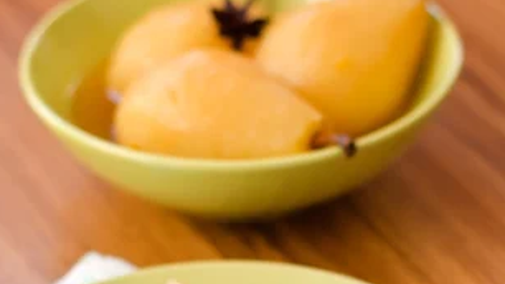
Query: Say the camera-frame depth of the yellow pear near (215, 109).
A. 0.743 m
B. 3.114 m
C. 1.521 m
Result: A. 0.743 m
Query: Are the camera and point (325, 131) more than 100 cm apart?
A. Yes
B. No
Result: B. No
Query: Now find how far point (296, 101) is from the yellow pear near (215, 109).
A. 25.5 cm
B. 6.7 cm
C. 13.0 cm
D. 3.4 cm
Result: D. 3.4 cm
